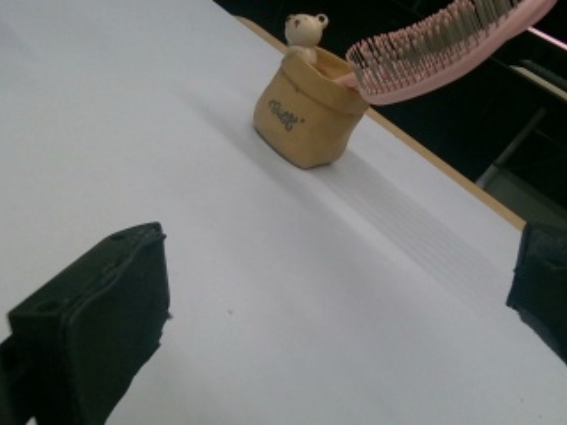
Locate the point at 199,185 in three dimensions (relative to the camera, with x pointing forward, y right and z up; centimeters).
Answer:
(25.5, -5.4, 1.8)

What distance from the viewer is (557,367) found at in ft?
0.816

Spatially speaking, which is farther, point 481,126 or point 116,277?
point 481,126

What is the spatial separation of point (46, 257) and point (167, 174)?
9.2 centimetres

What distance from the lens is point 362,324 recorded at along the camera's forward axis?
0.703ft

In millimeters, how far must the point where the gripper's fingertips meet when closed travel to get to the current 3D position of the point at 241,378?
91

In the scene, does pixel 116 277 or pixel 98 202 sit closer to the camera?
pixel 116 277

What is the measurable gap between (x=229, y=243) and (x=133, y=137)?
0.108m

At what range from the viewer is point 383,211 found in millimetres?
320

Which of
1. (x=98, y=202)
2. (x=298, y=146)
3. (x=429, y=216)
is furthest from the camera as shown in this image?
(x=429, y=216)

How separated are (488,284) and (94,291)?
1.001 ft

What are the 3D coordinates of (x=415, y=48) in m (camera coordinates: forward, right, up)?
(0.215, 0.076, 0.094)

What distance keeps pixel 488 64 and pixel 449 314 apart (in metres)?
0.987

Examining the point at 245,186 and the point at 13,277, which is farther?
the point at 245,186

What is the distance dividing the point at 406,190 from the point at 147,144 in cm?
23.6

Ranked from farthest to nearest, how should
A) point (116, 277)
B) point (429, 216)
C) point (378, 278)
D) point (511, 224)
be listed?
point (511, 224) → point (429, 216) → point (378, 278) → point (116, 277)

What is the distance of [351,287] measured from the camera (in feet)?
0.770

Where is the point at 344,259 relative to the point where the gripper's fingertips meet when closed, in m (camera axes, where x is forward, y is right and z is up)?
(0.141, 0.025, -0.024)

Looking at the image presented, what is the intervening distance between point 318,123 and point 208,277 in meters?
0.153

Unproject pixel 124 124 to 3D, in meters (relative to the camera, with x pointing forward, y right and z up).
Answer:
(0.275, -0.110, 0.061)

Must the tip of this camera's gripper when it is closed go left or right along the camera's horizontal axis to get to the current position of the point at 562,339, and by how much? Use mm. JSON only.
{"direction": "right", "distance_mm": 39}

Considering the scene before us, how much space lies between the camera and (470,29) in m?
0.193

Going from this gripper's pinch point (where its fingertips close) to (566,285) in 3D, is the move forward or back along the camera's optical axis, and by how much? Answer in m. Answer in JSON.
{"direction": "back", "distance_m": 0.041}

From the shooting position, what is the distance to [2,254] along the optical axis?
17.0 cm

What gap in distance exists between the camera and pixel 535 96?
3.124 ft

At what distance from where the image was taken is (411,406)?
0.609ft

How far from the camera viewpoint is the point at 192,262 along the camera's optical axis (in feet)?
0.670
